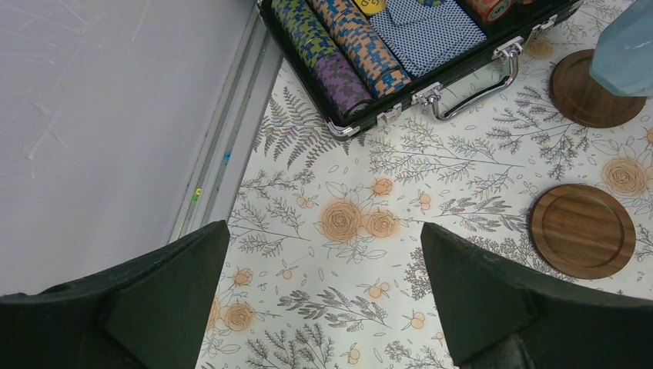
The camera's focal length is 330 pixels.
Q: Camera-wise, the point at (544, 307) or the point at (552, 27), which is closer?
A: the point at (544, 307)
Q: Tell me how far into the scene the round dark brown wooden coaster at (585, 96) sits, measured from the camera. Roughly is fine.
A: roughly 338 mm
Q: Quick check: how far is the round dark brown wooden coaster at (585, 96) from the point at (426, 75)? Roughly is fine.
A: roughly 170 mm
